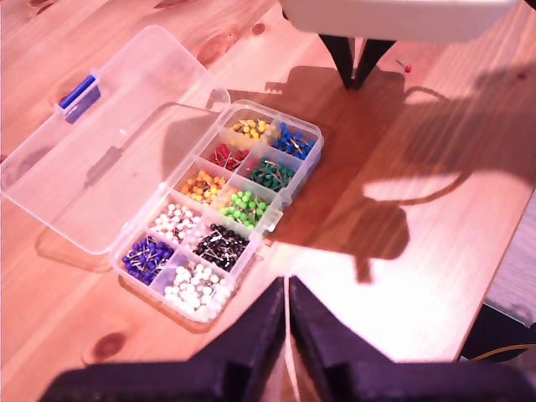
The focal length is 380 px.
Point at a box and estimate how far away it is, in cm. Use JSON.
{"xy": [120, 146], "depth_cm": 25.3}
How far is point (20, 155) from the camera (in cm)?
18.8
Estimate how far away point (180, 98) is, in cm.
27.0
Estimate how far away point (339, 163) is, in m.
0.229
